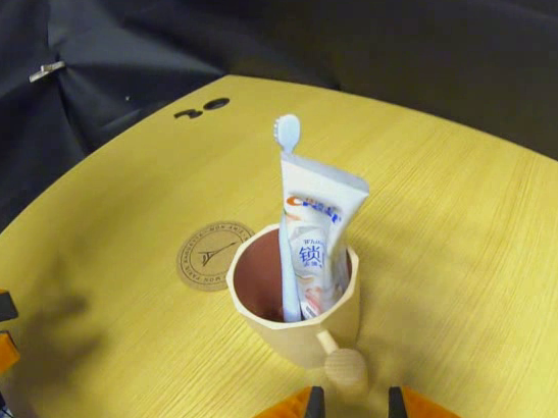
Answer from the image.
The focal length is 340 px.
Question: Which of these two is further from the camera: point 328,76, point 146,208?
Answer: point 328,76

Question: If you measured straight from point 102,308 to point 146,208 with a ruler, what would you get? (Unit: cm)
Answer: 15.8 centimetres

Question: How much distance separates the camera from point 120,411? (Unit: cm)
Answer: 21.4 centimetres

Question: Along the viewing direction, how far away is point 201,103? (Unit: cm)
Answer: 64.0 centimetres

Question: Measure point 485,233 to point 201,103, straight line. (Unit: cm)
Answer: 59.0 centimetres

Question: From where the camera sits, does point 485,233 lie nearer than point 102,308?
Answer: yep

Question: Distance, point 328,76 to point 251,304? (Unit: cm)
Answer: 46.8 centimetres

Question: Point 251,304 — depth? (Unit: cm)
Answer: 19.0 centimetres

